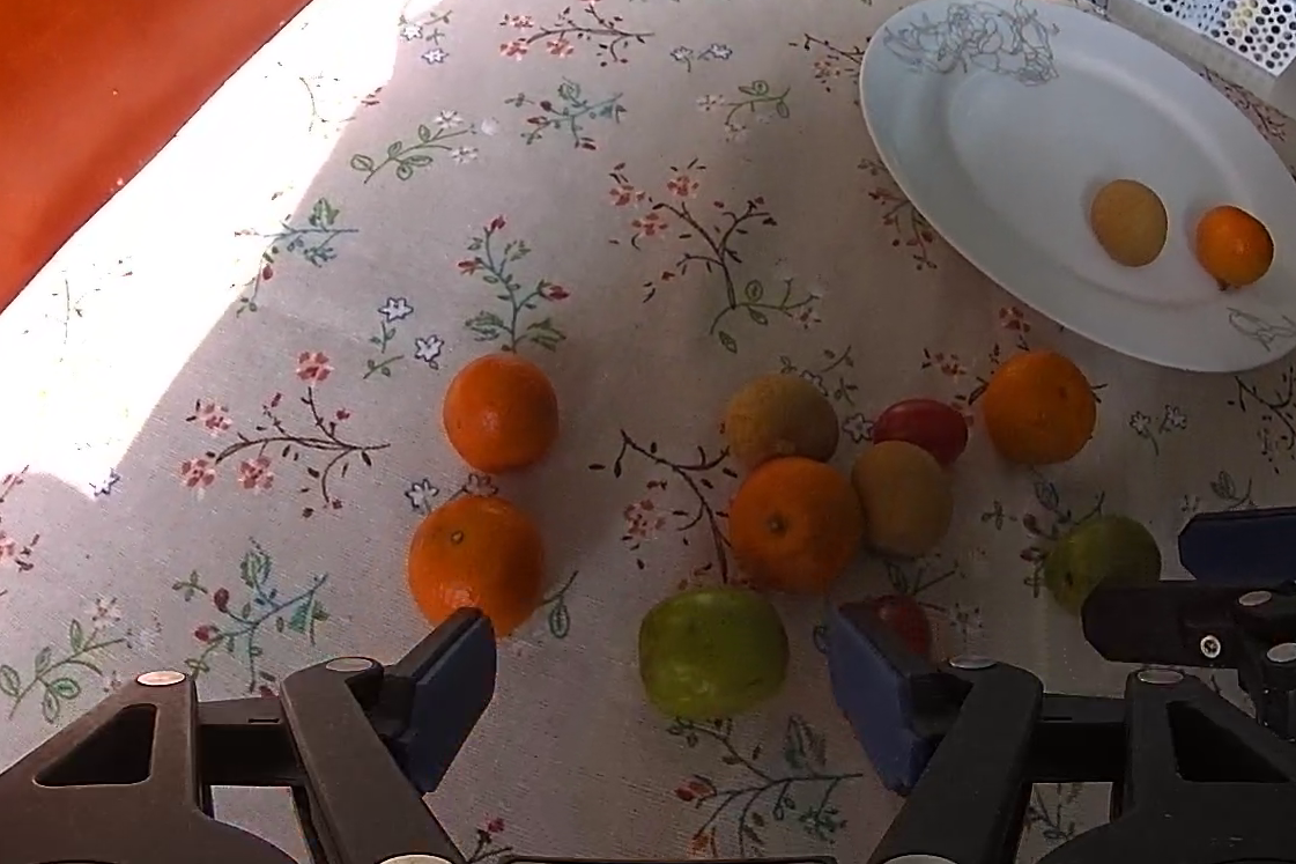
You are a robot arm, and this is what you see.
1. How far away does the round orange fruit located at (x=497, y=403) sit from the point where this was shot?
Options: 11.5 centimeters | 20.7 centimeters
20.7 centimeters
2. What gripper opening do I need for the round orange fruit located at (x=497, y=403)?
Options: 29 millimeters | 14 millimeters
29 millimeters
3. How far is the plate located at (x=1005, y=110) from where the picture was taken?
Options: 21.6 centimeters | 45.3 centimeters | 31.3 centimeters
31.3 centimeters
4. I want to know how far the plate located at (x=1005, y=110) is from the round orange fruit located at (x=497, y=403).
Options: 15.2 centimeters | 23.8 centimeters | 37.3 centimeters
23.8 centimeters
